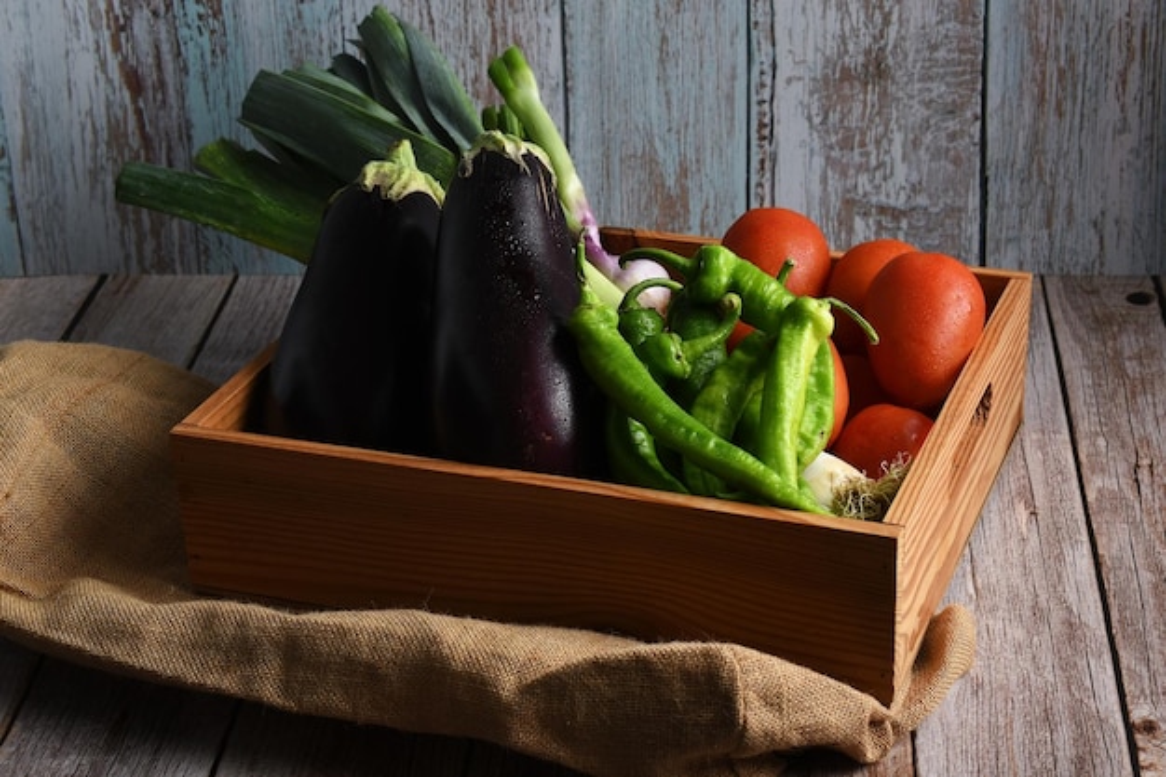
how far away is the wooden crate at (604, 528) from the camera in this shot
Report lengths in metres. 1.292
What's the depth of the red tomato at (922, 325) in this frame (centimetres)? 143.6
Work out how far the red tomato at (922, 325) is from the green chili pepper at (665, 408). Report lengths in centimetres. 19.8
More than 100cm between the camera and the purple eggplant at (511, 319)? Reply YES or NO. YES
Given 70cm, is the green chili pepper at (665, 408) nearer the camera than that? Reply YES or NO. NO
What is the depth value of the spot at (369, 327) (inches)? 53.5
